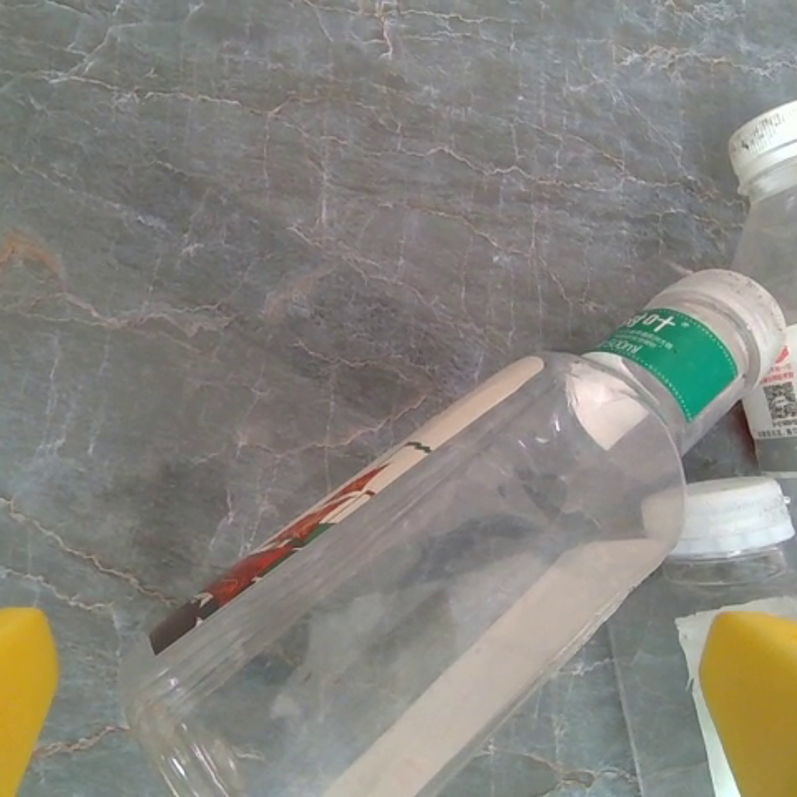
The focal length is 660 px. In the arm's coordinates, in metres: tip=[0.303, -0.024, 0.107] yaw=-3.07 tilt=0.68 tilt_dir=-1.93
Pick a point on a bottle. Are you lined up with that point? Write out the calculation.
Bottle: pixel (352, 660)
Going straight down, the gripper lands at: (314, 601)
Offset right in the picture ≈ 0.008 m
Offset up in the picture ≈ -0.013 m
Picture right, in the arm's axes = (cos(yaw), sin(yaw)) = (cos(-3.07), sin(-3.07)) = (-0.997, -0.072)
Picture up, in the arm's axes = (-sin(yaw), cos(yaw)) = (0.072, -0.997)
Move = offset right × picture right + offset up × picture up = 0.008 × (-0.997, -0.072) + (-0.013) × (0.072, -0.997) = (-0.009, 0.012) m
Goal = tip + move = (0.303, -0.024) + (-0.009, 0.012) = (0.294, -0.012) m
Length of the move = √((-0.009)² + 0.012²) = 0.015 m
Lined up (within 0.02 m)? 0.015 < 0.02, so yes
